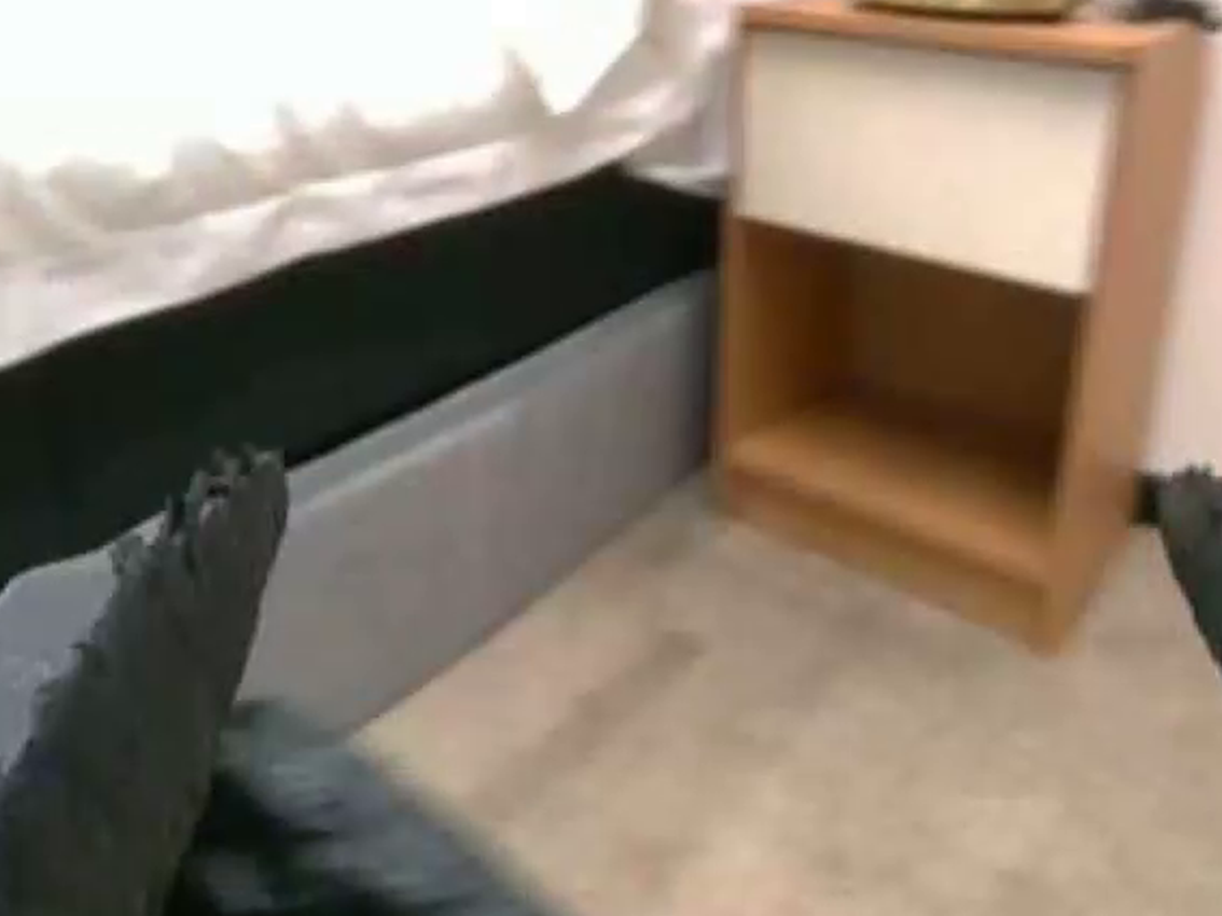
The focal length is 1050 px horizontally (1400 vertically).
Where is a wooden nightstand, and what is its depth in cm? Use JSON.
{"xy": [953, 300], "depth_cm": 130.4}
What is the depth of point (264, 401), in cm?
81.4
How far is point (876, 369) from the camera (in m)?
1.39
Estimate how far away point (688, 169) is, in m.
1.13
